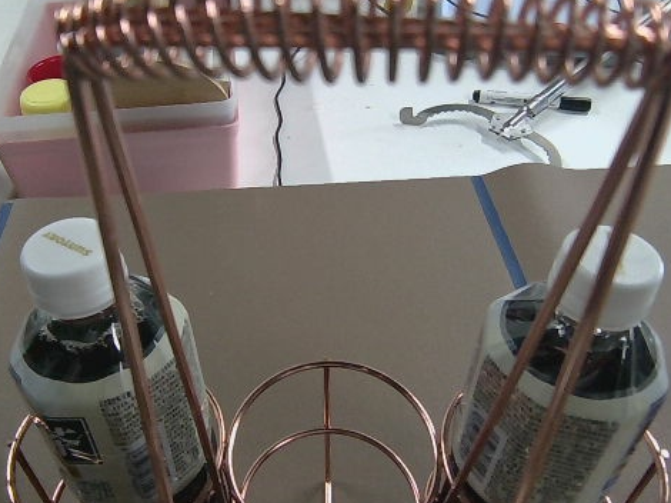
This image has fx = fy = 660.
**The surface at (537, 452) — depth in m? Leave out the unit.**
0.16

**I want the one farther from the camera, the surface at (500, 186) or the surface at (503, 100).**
surface at (503, 100)

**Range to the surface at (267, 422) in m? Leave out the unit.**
0.41

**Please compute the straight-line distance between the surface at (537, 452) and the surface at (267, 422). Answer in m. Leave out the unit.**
0.26

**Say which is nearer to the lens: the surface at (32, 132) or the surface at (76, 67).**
surface at (76, 67)

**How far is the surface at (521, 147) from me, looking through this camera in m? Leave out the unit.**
0.79

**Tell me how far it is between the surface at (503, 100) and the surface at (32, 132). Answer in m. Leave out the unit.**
0.56

